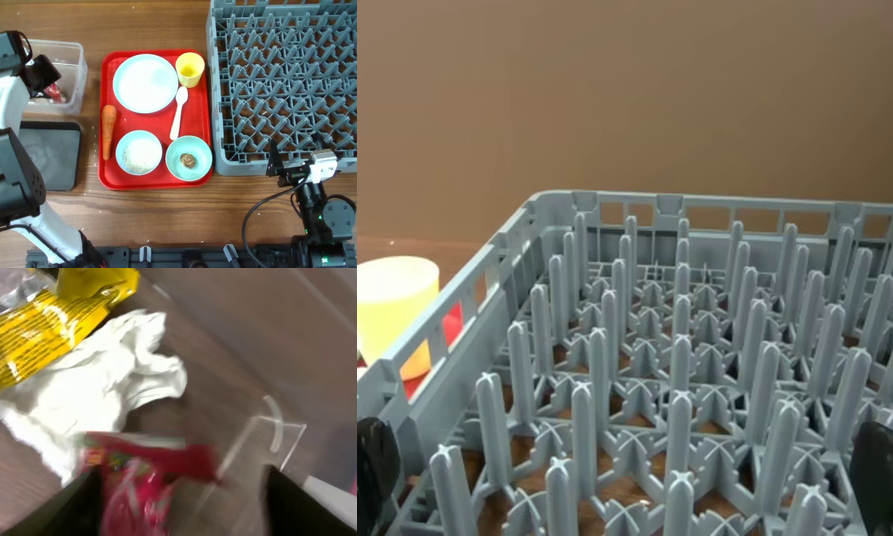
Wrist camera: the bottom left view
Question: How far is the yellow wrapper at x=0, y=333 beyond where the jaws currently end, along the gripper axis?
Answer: The yellow wrapper at x=0, y=333 is 2.0 in ahead.

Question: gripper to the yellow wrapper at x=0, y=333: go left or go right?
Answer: Left!

